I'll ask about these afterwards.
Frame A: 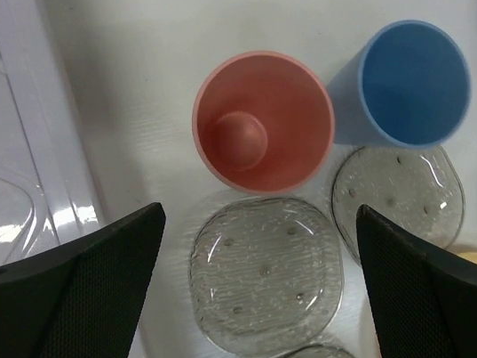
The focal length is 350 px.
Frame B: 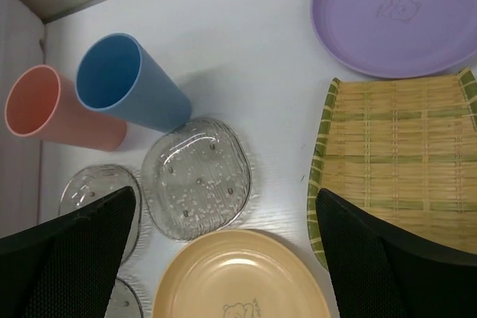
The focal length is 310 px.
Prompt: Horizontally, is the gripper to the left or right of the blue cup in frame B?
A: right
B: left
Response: A

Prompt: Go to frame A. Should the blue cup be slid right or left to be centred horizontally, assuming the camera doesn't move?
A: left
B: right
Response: A

